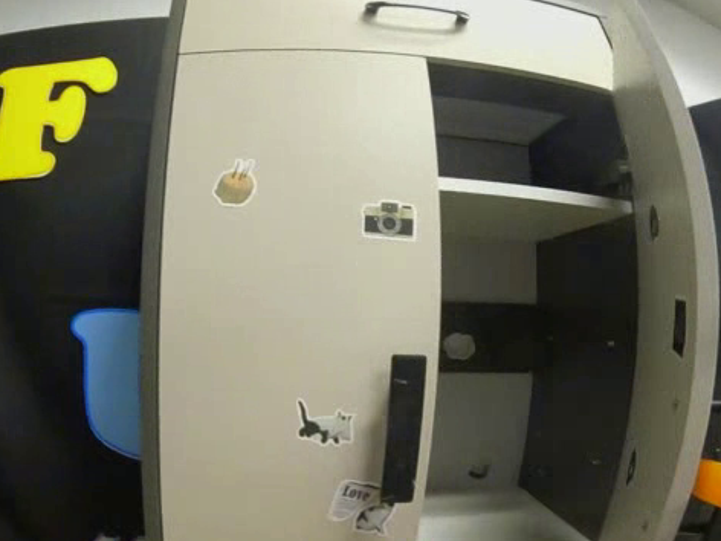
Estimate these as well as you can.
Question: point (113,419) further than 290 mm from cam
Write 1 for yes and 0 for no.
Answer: 1

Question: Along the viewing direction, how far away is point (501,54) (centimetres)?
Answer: 50.5 cm

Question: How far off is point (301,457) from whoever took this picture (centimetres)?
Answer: 41.9 cm

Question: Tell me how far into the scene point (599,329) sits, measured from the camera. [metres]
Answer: 0.569 m

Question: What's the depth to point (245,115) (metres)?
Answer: 0.448 m

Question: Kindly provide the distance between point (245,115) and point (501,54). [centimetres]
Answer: 30.7 cm

